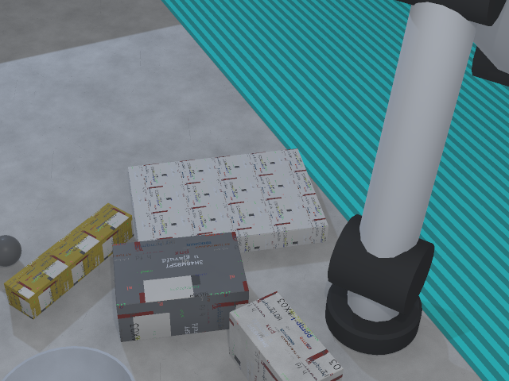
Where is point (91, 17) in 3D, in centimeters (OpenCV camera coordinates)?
(-30.5, -32.3, 154.7)

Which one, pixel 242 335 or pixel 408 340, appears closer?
pixel 242 335

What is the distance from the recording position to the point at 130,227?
1088 millimetres

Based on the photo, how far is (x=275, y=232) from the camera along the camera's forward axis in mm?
1074

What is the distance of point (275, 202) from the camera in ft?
3.665

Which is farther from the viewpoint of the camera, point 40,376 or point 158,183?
point 158,183

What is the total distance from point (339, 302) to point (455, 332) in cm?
92.0

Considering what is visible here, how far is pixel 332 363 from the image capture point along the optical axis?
2.811ft

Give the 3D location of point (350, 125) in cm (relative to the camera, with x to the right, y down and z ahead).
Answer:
(27.6, -18.7, 238.9)

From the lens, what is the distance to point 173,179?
45.24 inches

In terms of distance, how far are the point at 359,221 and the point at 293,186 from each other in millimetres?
229

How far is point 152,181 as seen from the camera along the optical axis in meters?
1.145

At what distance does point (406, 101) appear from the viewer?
815mm

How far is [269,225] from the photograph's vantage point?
1082mm

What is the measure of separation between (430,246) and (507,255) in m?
1.171

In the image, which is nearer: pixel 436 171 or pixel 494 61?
pixel 436 171

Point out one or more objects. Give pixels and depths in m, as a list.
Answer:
- box (68, 260): 1.012 m
- book (230, 200): 1.119 m

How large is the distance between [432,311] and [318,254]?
854 millimetres
